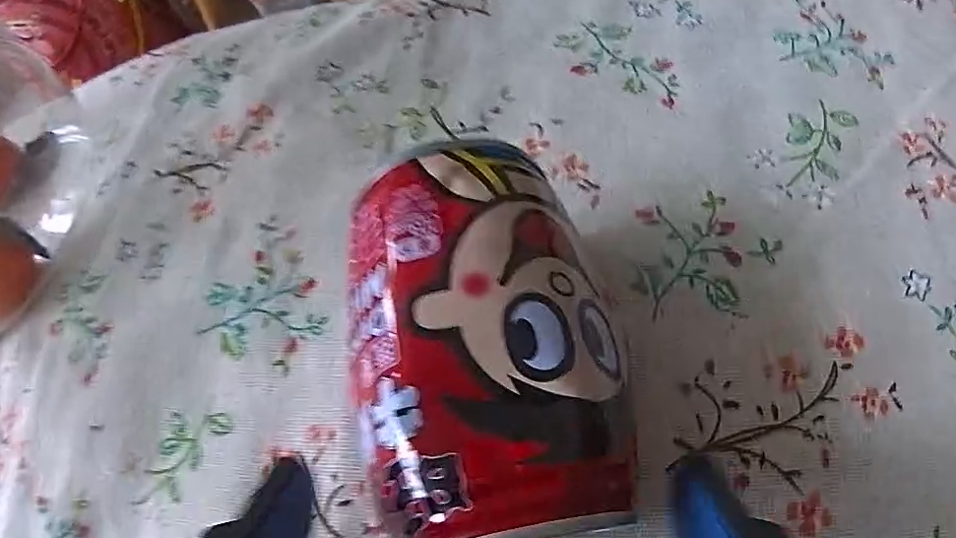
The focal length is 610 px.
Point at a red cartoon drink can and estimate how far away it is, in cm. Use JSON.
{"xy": [488, 360], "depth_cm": 10.6}
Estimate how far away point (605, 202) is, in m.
0.170
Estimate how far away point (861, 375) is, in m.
0.132
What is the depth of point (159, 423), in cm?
16.4
